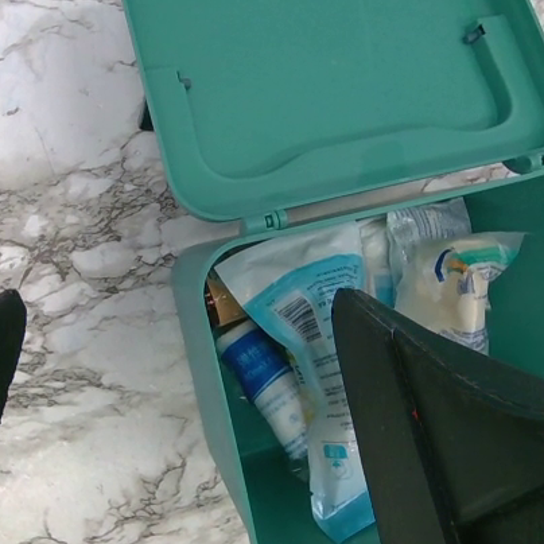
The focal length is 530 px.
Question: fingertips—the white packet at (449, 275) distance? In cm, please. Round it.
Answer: Roughly 19 centimetres

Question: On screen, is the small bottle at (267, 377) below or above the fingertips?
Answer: Below

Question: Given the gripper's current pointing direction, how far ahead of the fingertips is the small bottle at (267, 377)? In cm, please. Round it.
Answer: Roughly 5 centimetres

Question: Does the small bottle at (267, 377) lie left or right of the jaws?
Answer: Right

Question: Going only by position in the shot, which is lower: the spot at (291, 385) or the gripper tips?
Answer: The spot at (291, 385)

